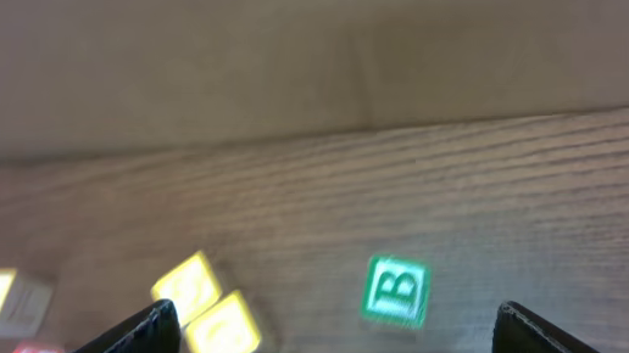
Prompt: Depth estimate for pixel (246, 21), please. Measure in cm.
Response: About 19.5 centimetres

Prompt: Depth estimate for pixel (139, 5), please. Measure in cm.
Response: About 19.1 centimetres

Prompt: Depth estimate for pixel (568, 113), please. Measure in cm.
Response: About 23.7 centimetres

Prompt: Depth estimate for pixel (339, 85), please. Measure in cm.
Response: About 23.2 centimetres

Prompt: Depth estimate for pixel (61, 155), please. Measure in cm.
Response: About 32.4 centimetres

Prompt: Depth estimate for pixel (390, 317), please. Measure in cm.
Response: About 17.7 centimetres

